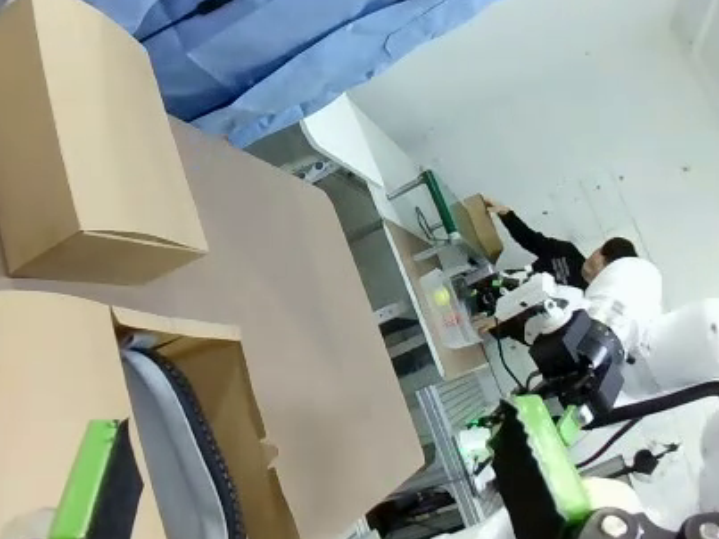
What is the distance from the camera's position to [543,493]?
0.111m

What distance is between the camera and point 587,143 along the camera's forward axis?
11.788ft

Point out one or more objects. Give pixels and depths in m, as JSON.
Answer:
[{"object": "closed box", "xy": [79, 150], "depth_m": 0.463}]

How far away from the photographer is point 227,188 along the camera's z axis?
2.962 feet

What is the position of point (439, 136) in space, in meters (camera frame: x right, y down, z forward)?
(0.504, -0.814, 3.927)

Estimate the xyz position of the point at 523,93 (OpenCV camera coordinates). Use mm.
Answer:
(1020, -1062, 3792)

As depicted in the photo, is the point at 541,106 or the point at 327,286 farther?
the point at 541,106

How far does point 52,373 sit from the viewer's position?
1.172 feet

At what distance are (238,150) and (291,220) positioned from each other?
0.518ft

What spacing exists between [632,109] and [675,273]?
1003mm

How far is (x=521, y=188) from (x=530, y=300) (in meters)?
3.110

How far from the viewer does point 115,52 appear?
0.564 meters

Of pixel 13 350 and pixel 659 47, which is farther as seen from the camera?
pixel 659 47

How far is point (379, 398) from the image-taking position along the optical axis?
3.667 ft

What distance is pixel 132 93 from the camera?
57.0 cm

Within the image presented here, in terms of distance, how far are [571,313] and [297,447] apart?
0.368m

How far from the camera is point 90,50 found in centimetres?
52.5

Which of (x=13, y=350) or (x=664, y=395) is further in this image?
(x=664, y=395)
